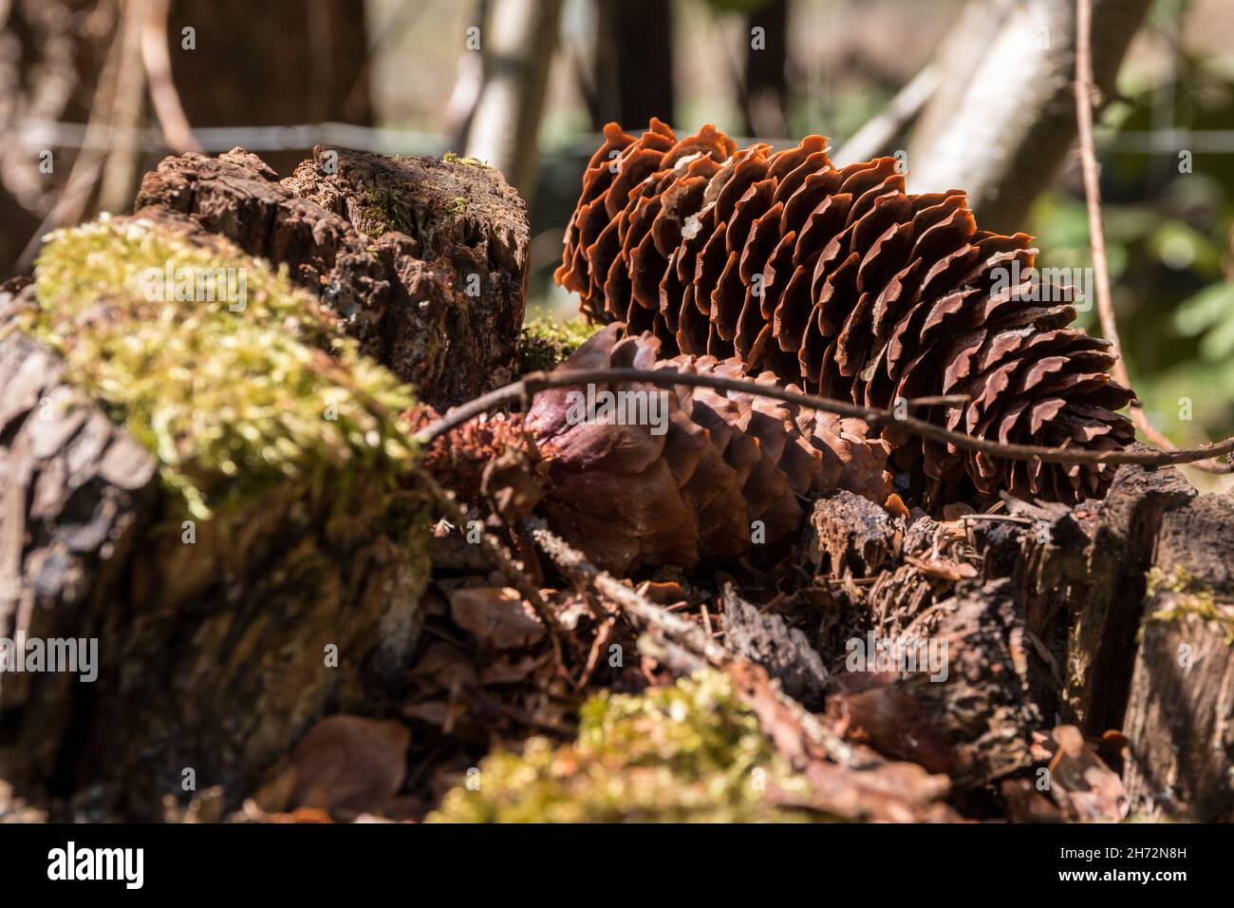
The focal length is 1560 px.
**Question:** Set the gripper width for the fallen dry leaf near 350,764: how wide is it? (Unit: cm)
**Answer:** 1.8 centimeters

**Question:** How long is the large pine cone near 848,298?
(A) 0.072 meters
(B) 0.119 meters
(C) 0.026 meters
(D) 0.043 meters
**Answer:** (B)

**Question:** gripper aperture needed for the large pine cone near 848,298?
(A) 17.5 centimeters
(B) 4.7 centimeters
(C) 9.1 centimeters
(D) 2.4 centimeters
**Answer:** (B)

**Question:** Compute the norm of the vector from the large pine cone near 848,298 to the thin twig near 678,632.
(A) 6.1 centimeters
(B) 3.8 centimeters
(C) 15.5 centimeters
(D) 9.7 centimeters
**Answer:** (D)

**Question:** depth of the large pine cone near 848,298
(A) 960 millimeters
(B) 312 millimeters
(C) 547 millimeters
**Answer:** (B)

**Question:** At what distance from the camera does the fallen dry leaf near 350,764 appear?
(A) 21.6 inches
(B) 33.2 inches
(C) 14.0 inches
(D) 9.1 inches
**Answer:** (D)

